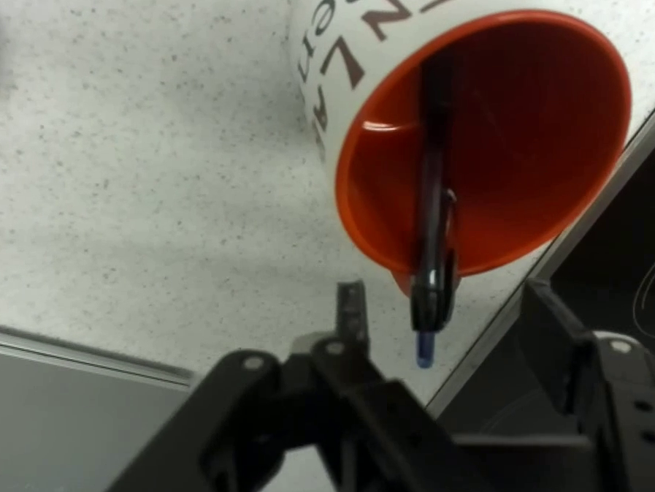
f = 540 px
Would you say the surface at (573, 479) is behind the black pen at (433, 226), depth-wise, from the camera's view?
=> No.
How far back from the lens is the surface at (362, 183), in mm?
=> 175 millimeters.
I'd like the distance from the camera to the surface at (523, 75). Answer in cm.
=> 17.1 centimeters.
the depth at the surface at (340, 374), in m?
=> 0.114 meters.
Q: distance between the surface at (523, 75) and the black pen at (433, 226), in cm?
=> 5.8 centimeters.
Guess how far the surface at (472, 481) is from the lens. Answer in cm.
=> 7.5 centimeters.
